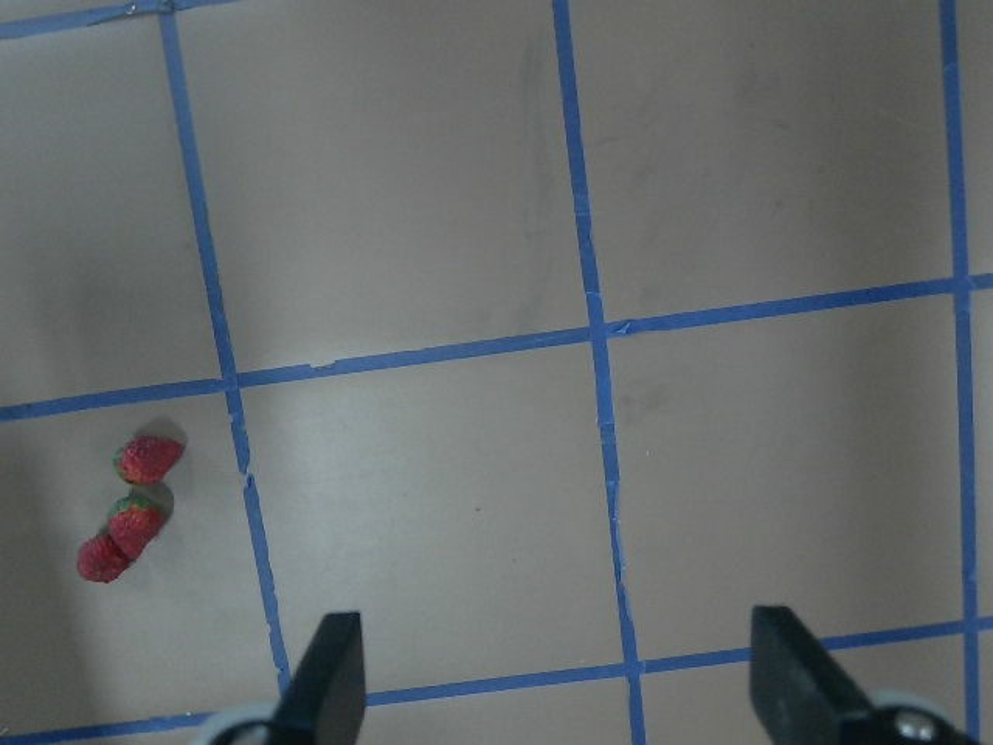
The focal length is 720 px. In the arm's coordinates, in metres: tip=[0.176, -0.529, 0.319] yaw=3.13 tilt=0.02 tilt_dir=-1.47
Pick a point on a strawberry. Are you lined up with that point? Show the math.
Strawberry: pixel (143, 461)
Spot straight below the gripper: (523, 423)
Error right in the picture ≈ -0.241 m
Error up in the picture ≈ -0.016 m
Picture right, in the arm's axes = (cos(yaw), sin(yaw)) = (cos(3.13), sin(3.13)) = (-1.000, 0.012)
Picture up, in the arm's axes = (-sin(yaw), cos(yaw)) = (-0.012, -1.000)
Move = error right × picture right + error up × picture up = -0.241 × (-1.000, 0.012) + (-0.016) × (-0.012, -1.000) = (0.241, 0.013) m
Target = tip + move = (0.176, -0.529) + (0.241, 0.013) = (0.417, -0.516) m
Distance to move = √(0.241² + 0.013²) = 0.241 m
Lined up (within 0.02 m)? 0.241 ≥ 0.02, so no
